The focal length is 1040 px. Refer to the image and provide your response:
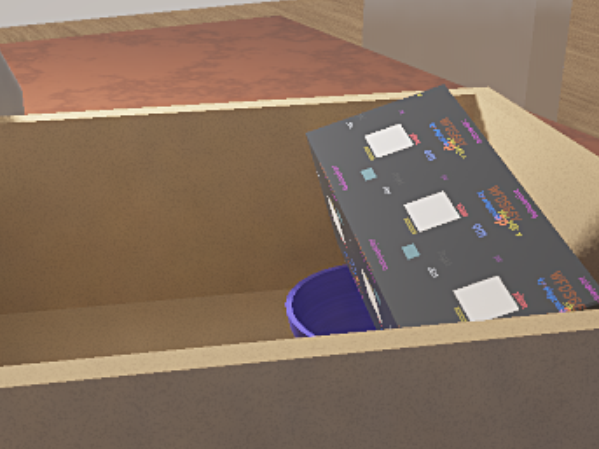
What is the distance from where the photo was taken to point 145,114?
0.586 meters

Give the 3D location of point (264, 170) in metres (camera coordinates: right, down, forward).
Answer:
(-0.021, -0.032, 0.616)

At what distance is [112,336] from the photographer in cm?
58.7

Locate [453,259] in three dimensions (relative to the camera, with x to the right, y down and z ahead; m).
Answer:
(0.061, 0.014, 0.422)

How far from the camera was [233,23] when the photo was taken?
4.631 feet

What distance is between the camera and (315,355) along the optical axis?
334mm

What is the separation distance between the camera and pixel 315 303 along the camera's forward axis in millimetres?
568

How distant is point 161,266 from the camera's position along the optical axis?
0.623 m

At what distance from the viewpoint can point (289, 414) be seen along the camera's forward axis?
0.340m

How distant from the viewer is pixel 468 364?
13.74 inches

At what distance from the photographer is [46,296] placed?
61.2 centimetres
